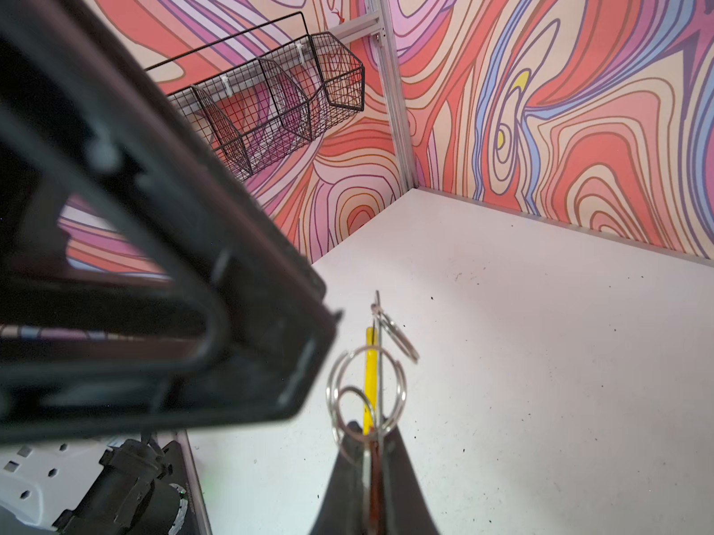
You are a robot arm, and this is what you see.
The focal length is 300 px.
Question: Is the camera closer to point column 525, row 171 than to point column 300, row 193? (Y/N)
Answer: Y

Question: What distance separates point column 300, row 193 from point column 431, row 417 (millimeters)? Tell me briefly.
Answer: 518 millimetres or so.

Question: Looking at this photo, what's the depth of point column 37, row 472 (millimeters)? Tell me briefly.
Answer: Roughly 271 millimetres from the viewpoint.

Question: How much greater is the camera distance to point column 464, row 166 than to point column 560, row 268 (millimeters)? Tell me briefly.
Answer: By about 225 millimetres.

Question: From the camera's point of view, is point column 254, row 31 or point column 431, row 417 farther away? Tell me briefly.
Answer: Point column 254, row 31 is further away.

